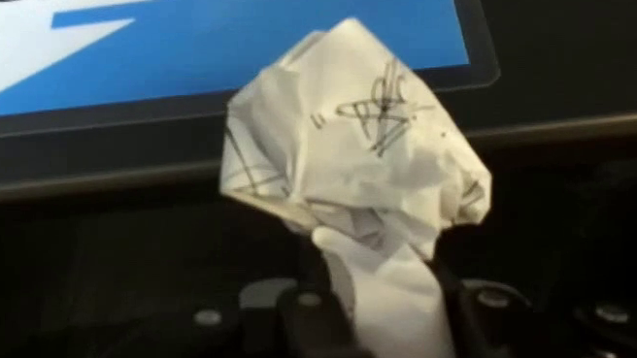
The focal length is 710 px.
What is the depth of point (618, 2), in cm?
18.8
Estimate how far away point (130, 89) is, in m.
0.200
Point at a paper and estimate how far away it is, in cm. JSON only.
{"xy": [350, 158], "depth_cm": 15.1}
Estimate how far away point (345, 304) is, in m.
0.137
